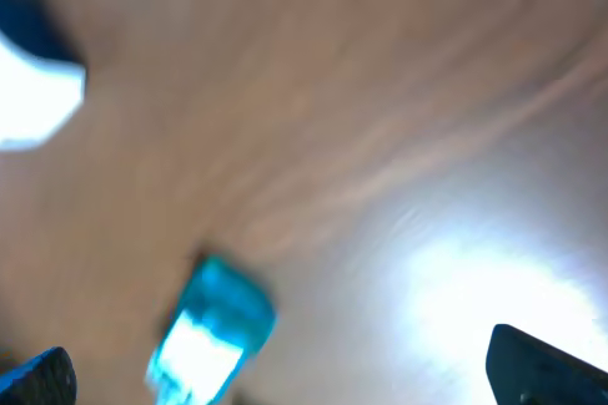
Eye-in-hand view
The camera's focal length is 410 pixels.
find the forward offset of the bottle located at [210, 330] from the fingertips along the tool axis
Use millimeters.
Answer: Along the tool axis, the bottle located at [210, 330] sits beyond the tool tip by 175 millimeters.
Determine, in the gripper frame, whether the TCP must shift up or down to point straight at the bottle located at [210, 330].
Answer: To aim directly at the bottle located at [210, 330], the end effector must shift, in its own frame, down.
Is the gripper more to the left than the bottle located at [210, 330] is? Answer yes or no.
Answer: no
